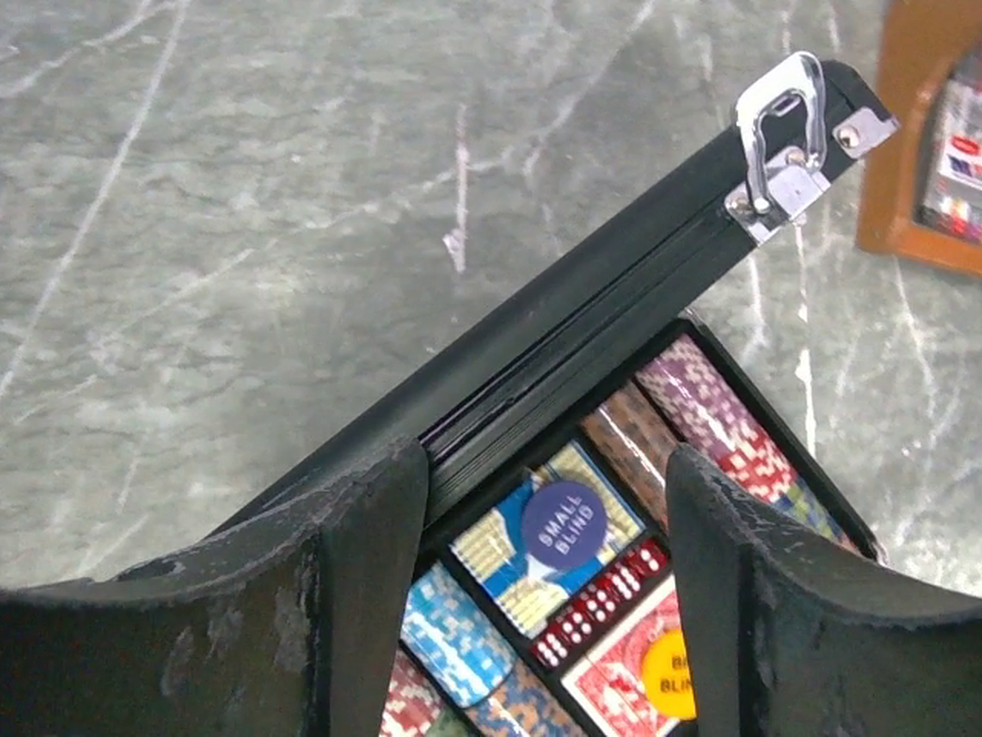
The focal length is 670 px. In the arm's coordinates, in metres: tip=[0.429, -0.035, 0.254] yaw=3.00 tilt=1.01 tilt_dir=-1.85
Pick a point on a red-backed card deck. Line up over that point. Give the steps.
Red-backed card deck: pixel (603, 684)
Where the gripper would land: (473, 443)
Offset right in the image: about 0.073 m
Offset up in the image: about -0.133 m
Image right, in the arm's axes = (cos(yaw), sin(yaw)) = (cos(3.00), sin(3.00)) = (-0.990, 0.141)
Image up, in the arm's axes = (-sin(yaw), cos(yaw)) = (-0.141, -0.990)
Move = offset right * image right + offset up * image up = 0.073 * (-0.990, 0.141) + (-0.133) * (-0.141, -0.990) = (-0.054, 0.142) m
New position = tip + move = (0.429, -0.035) + (-0.054, 0.142) = (0.375, 0.107) m
Distance to move = sqrt((-0.054)^2 + 0.142^2) = 0.152 m
Lined up before moving (within 0.02 m)? 0.152 >= 0.02, so no
